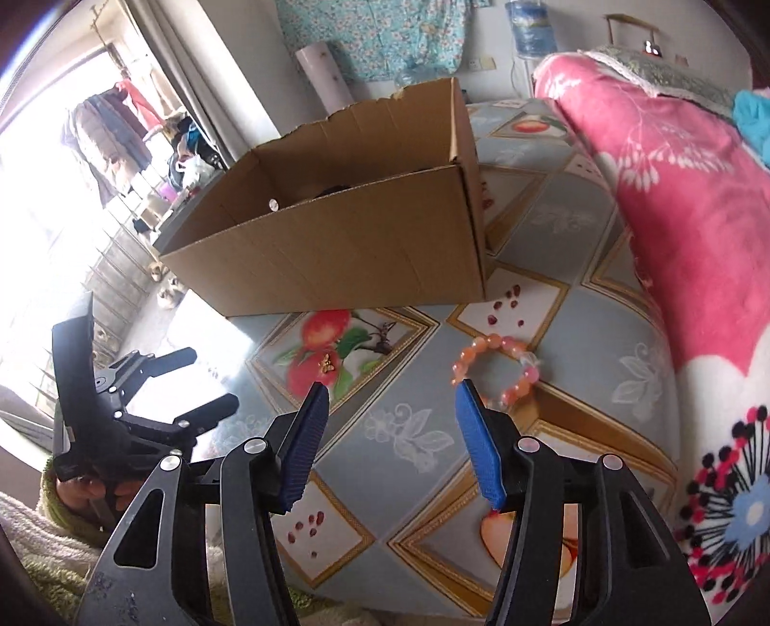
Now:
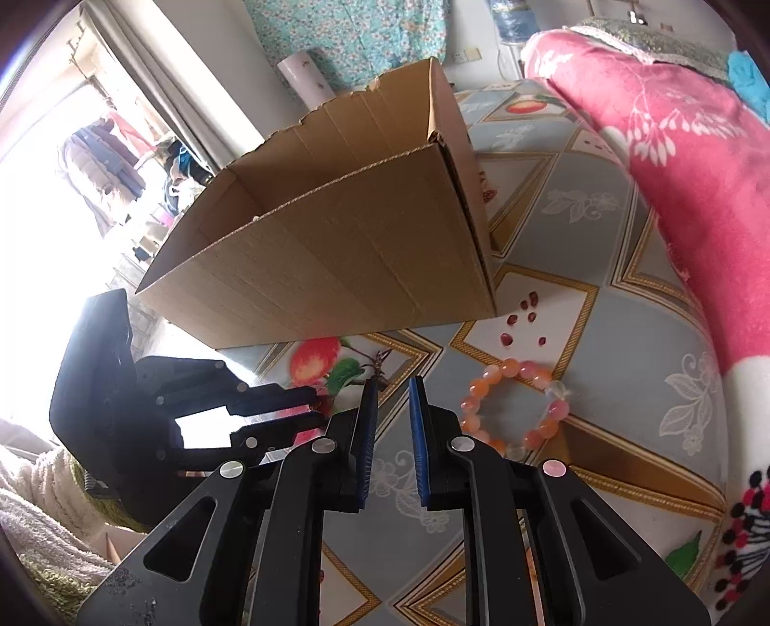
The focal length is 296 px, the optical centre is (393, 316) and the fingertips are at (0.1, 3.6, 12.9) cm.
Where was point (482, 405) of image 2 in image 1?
[469, 368]
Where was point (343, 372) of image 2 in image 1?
[352, 338]
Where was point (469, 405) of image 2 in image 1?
[459, 367]
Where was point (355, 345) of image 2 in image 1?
[364, 317]
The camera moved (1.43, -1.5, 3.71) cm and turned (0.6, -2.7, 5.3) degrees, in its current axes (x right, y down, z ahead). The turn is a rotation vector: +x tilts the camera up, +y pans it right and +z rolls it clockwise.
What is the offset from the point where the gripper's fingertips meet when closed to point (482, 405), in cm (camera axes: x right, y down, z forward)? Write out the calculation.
Match in image 1: (469, 368)
Lens distortion: too large to triangulate
Estimated depth ≈ 14.0 cm
Right of the camera ≈ 4.5 cm
Down from the camera ≈ 4.5 cm
From the fingertips = (right, down, depth) - fingertips = (4.5, 4.5, 14.0) - (0.1, 3.6, 12.9) = (4.4, 0.9, 1.1) cm
Would the fingertips close on that exact spot? maybe
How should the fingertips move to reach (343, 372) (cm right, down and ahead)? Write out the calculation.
Match in image 1: (352, 338)
Lens distortion: small
Corrected for the turn = (352, 338) rotated by (-0.6, 2.7, -5.3) degrees = (368, 344)
Disparity in y = 344 - 372 = -28 px
Pixels from centre = 344 - 316 = 28 px
Depth = (focal length * move down - pixels from centre * move ahead) / disparity = (296 * (-1.5) - 28 * 3.71) / (-28) = (-444 - 103.88) / (-28) = -547.88 / (-28) = 19.6 cm
Right of the camera = (x - centre x) * depth / focal length = (343 - 393) * 19.6 / 296 = -3.3 cm
Down from the camera = (y - centre y) * depth / focal length = (372 - 316) * 19.6 / 296 = 3.7 cm
From the fingertips = (right, down, depth) - fingertips = (-3.3, 3.7, 19.6) - (0.1, 3.6, 12.9) = (-3.4, 0.1, 6.7) cm
Would the fingertips close on that exact spot? no
